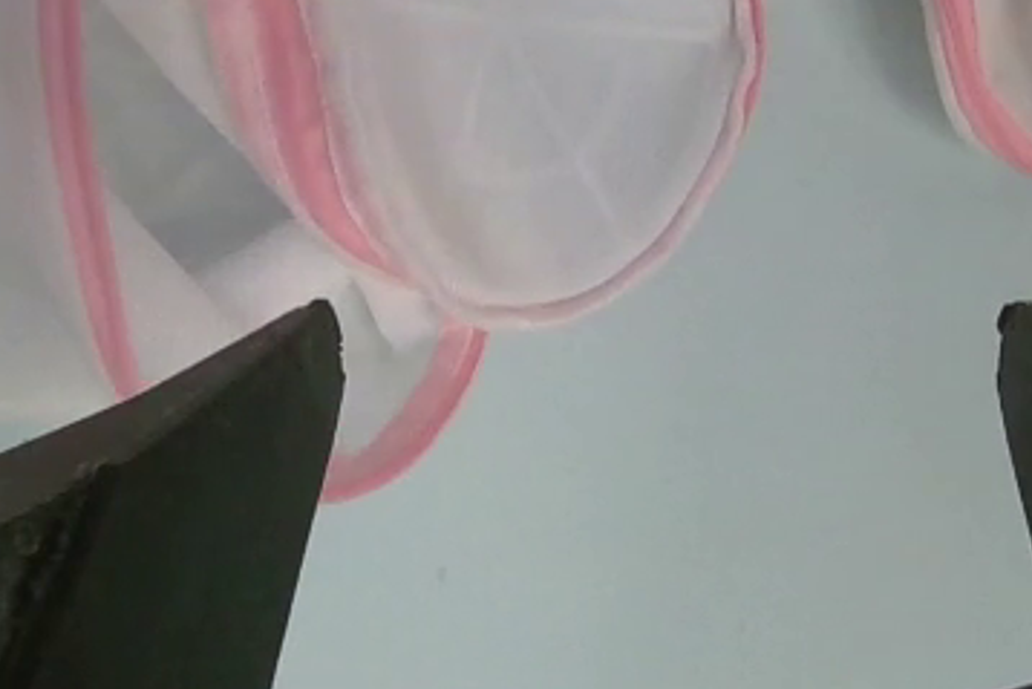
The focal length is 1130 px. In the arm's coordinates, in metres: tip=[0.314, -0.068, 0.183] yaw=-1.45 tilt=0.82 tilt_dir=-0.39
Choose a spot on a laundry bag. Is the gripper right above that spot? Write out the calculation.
Laundry bag: at (154, 44)
Where the gripper would land: (420, 197)
Error right in the picture ≈ -0.052 m
Error up in the picture ≈ 0.036 m
Picture right, in the arm's axes = (cos(yaw), sin(yaw)) = (cos(-1.45), sin(-1.45)) = (0.121, -0.993)
Picture up, in the arm's axes = (-sin(yaw), cos(yaw)) = (0.993, 0.121)
Move = error right * picture right + error up * picture up = -0.052 * (0.121, -0.993) + 0.036 * (0.993, 0.121) = (0.029, 0.056) m
Target = tip + move = (0.314, -0.068) + (0.029, 0.056) = (0.343, -0.012) m
Length of the move = sqrt(0.029^2 + 0.056^2) = 0.063 m
Lined up (within 0.02 m)? 0.063 >= 0.02, so no
